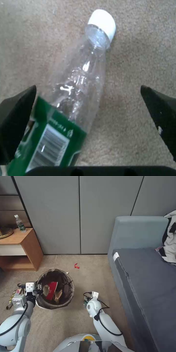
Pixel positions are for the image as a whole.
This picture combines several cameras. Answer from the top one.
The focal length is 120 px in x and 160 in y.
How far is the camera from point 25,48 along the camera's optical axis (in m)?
0.163

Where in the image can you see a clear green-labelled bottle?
(75, 92)

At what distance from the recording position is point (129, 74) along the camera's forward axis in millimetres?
155

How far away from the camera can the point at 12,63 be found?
0.529 feet

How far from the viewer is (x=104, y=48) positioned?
152mm

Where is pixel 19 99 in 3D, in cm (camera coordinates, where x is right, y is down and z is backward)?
(-5.5, 0.7, -9.0)

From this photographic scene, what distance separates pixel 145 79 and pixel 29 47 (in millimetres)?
159

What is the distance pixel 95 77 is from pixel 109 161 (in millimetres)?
77

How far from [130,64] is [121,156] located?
0.085 meters

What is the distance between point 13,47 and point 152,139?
0.205 m

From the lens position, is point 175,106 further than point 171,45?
No

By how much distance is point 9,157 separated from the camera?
73 mm

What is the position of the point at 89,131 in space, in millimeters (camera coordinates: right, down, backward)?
(2, 40, -149)

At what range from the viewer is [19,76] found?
0.520 feet

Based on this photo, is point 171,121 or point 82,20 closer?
point 171,121

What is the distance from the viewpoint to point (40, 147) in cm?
9.3

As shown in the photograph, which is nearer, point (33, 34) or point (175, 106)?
point (175, 106)

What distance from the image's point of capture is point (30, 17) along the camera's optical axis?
17.0cm
